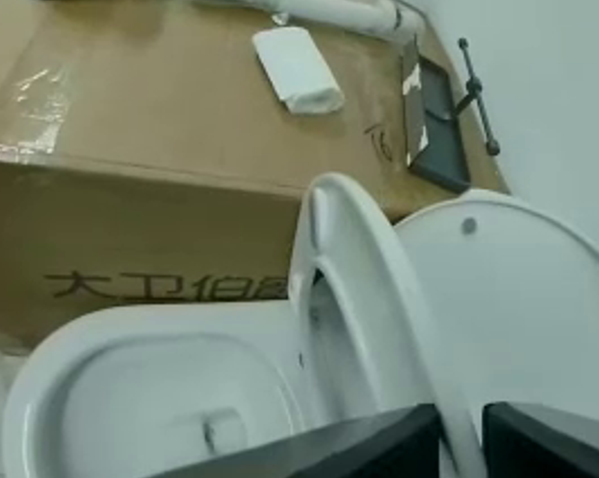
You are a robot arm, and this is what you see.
pixel (x=399, y=158) or the white oval lid at (x=555, y=310) in front: the white oval lid at (x=555, y=310)
pixel (x=593, y=368) or pixel (x=165, y=319) in front: pixel (x=593, y=368)
pixel (x=309, y=84) or pixel (x=575, y=321) in front: pixel (x=575, y=321)
